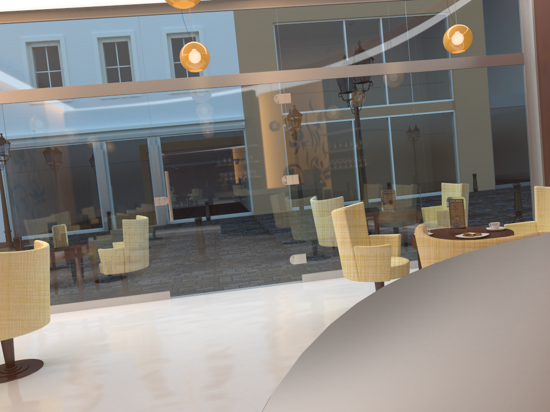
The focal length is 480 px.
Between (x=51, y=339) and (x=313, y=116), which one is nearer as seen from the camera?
(x=51, y=339)

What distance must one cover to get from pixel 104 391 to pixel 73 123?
11.2 ft

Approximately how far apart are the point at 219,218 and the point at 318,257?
1.33 meters

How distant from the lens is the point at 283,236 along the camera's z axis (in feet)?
19.5

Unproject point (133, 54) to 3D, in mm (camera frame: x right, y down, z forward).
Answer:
(-1668, -1789, 5615)

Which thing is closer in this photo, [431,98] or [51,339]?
[51,339]

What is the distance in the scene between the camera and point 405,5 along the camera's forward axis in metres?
5.98

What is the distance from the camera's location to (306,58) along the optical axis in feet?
19.2

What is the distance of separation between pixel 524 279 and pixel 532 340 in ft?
1.20

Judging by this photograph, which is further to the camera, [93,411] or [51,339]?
[51,339]

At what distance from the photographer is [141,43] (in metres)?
5.62

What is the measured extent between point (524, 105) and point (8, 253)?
6129 millimetres

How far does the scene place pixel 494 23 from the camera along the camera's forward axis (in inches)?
241

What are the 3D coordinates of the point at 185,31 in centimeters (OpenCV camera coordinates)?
(-107, -208, 567)

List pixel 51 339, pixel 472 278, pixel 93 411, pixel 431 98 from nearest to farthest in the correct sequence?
1. pixel 472 278
2. pixel 93 411
3. pixel 51 339
4. pixel 431 98

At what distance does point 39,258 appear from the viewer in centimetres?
375

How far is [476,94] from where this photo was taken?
6152 millimetres

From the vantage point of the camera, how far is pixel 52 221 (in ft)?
18.4

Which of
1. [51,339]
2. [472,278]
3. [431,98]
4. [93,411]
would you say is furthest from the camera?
[431,98]

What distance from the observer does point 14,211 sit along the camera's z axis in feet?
18.2

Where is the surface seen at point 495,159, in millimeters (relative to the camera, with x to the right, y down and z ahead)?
(2883, -608, 6229)

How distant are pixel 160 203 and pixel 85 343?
1.90 metres

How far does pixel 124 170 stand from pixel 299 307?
104 inches
